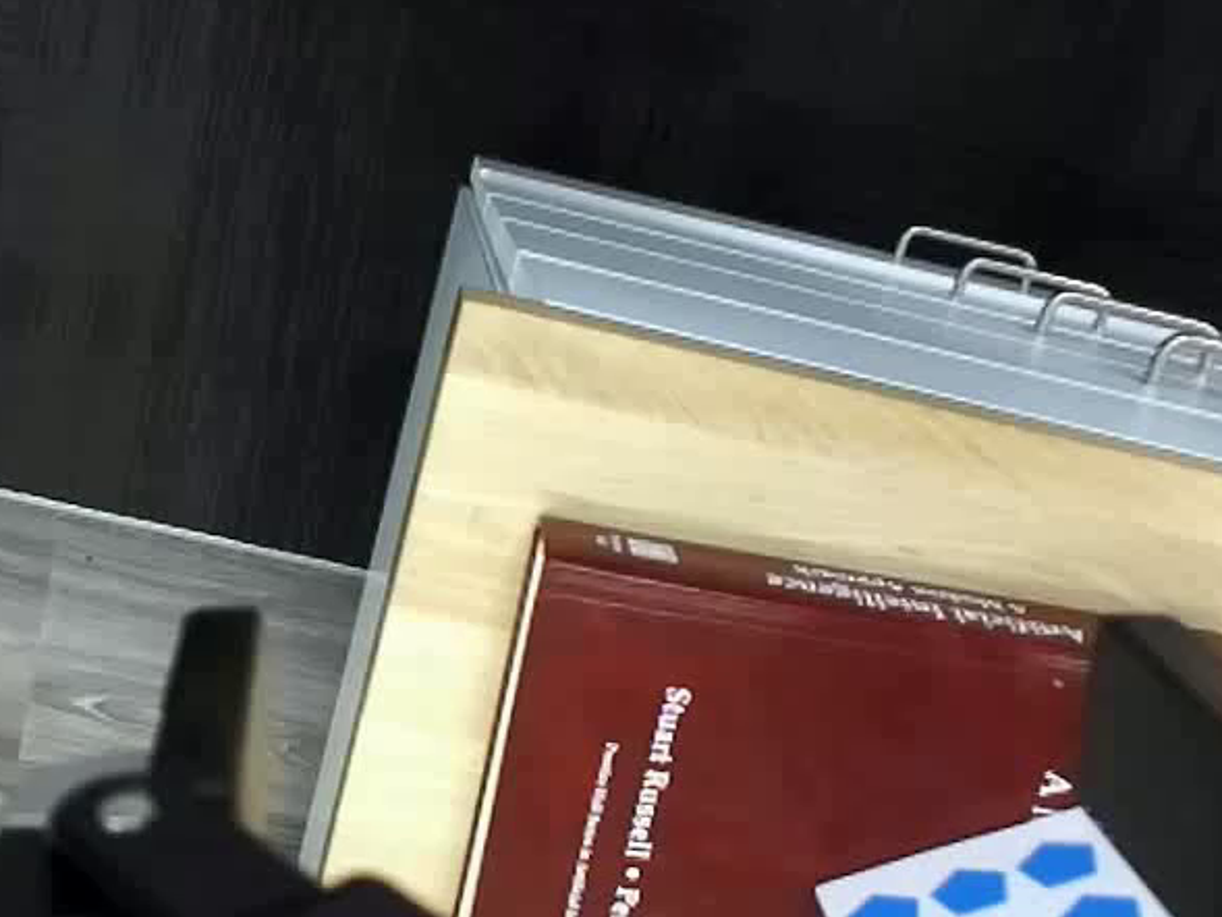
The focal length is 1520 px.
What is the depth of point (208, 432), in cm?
140.6
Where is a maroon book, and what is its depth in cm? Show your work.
Position in the image: (785, 720)
Edges: (495, 750), (973, 835)
Size in the image = √((973 - 495)² + (835 - 750)²) = 485 px
Real size ≈ 16.1 cm
Depth = focal length · real size / size in the image = 1520 · 16.1 / 485 = 50.5 cm
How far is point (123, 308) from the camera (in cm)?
137.4
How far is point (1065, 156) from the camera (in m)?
1.324
